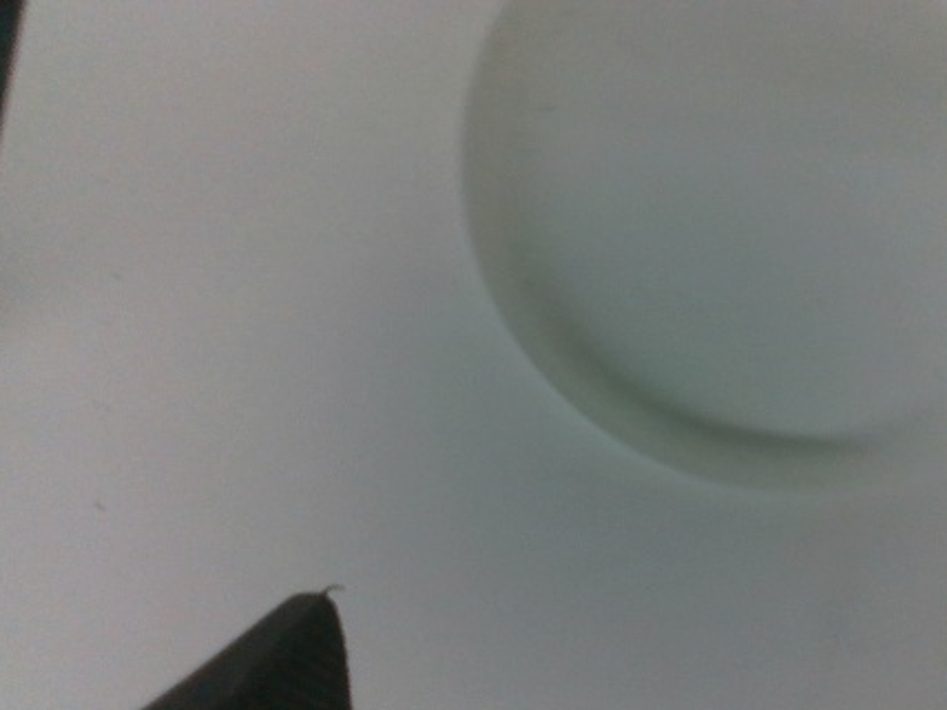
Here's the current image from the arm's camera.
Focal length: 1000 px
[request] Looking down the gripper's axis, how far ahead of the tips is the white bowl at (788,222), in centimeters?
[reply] 20.3 cm
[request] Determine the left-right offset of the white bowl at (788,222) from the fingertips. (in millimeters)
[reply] Right: 47 mm
